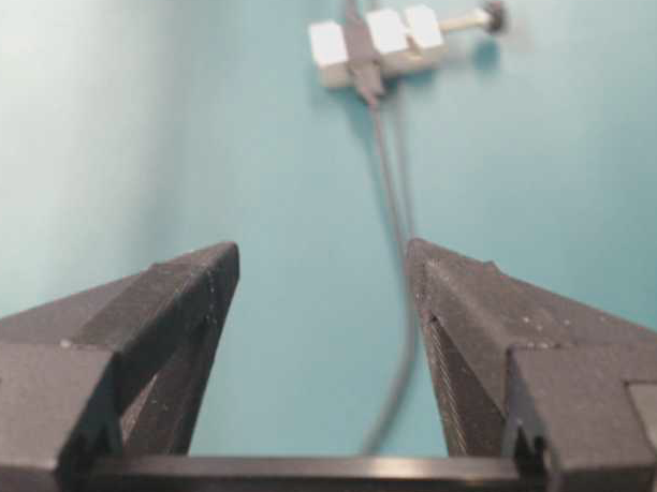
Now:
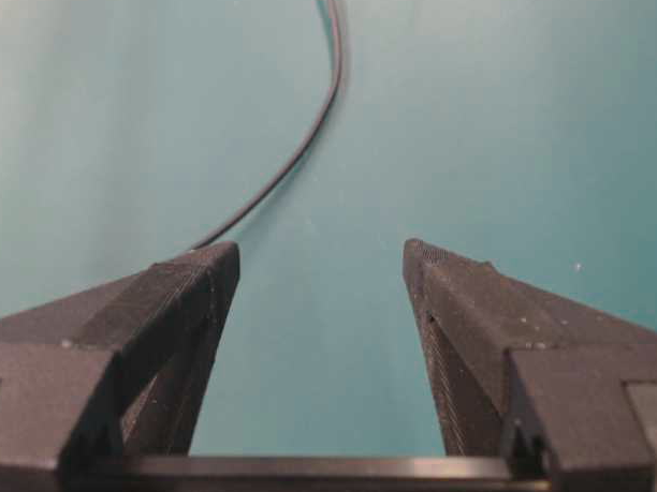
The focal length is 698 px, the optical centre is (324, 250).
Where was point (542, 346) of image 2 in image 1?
on the gripper
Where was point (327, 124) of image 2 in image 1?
[407, 402]
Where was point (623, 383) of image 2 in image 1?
on the gripper
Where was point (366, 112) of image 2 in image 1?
hidden
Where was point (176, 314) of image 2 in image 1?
on the gripper
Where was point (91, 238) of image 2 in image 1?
out of view
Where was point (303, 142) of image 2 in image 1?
[382, 428]
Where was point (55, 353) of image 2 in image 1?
on the gripper
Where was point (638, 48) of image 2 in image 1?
out of view
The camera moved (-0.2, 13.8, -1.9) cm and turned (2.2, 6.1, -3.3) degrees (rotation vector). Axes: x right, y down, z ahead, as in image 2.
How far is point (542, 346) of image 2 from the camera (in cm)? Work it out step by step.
In image 1: it moves with the camera, so can't triangulate
Depth by eye ~ 8.4 cm
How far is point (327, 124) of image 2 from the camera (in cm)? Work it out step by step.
In image 1: (407, 402)
Lens distortion: small
Corrected for the turn = (407, 402) rotated by (-2.2, -6.1, 3.3) degrees = (323, 432)
Disparity in y = 432 - 124 = 308 px
Pixels from centre = 432 - 250 = 182 px
Depth = (focal length * move down - pixels from centre * move ahead) / disparity = (698 * 13.8 - 182 * (-1.9)) / 308 = (9632.4 - (-345.8)) / 308 = 9978.2 / 308 = 32.4 cm
